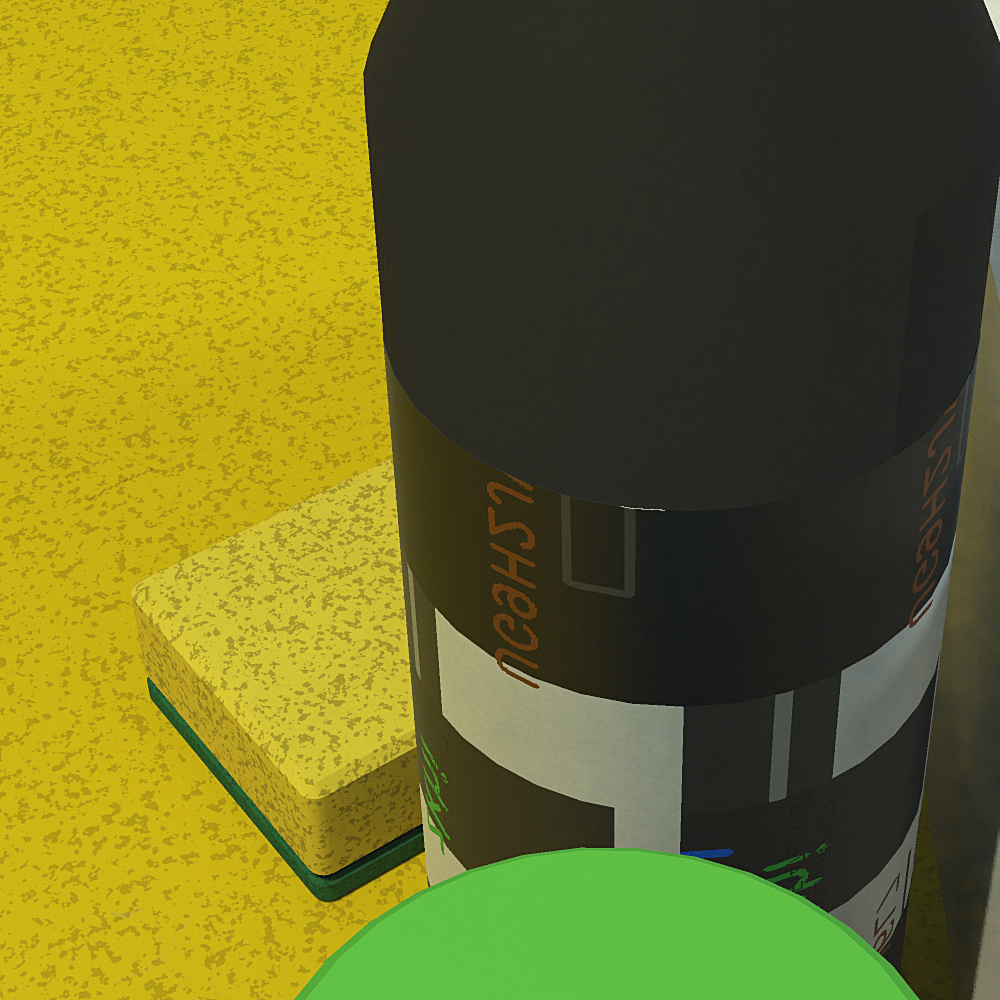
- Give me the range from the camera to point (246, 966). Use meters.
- 0.439 m
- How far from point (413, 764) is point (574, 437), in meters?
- 0.154 m
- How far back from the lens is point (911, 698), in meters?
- 0.347 m
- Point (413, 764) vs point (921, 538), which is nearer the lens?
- point (921, 538)
